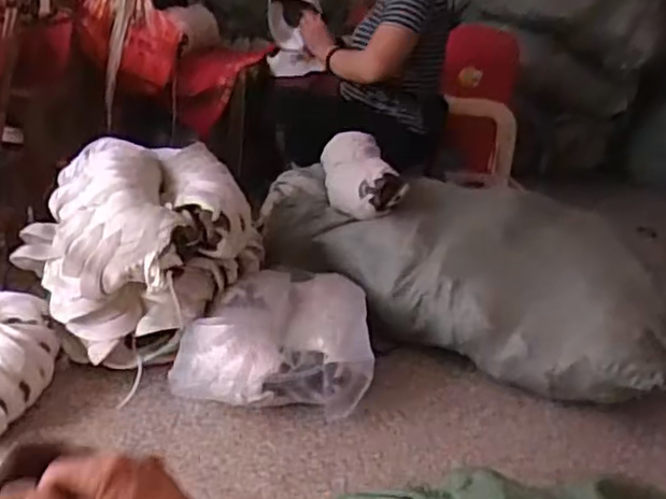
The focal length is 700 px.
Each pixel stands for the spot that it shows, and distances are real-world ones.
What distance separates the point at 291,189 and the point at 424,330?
499mm

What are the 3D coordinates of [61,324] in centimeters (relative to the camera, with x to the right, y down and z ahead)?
(-50.8, 14.0, 129.2)

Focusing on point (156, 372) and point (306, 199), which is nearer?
point (156, 372)

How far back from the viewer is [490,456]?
122.4cm

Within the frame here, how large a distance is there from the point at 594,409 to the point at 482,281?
0.311m

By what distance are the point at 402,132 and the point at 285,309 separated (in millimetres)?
832

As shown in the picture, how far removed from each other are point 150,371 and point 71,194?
0.364m

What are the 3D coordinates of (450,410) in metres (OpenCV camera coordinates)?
(0.211, 0.291, 1.269)

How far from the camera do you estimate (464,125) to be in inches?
87.82

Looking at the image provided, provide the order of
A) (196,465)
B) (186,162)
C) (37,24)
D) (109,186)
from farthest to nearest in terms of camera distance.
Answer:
(37,24) → (186,162) → (109,186) → (196,465)

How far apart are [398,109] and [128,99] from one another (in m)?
0.774

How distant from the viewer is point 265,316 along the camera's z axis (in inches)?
50.50

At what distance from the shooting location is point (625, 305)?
1341mm

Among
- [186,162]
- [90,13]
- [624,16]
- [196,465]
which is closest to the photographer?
[196,465]

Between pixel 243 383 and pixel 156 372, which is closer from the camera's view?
pixel 243 383

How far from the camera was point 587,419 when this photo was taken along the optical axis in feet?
4.300

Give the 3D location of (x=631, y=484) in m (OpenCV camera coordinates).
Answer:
(0.361, 0.285, 0.860)

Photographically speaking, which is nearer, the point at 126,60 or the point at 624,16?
the point at 126,60

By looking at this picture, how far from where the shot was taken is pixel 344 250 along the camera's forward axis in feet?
4.955

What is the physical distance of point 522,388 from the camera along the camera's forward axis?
4.464ft

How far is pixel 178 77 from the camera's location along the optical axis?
1987mm

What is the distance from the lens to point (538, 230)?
1493 mm

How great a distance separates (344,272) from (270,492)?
530 mm
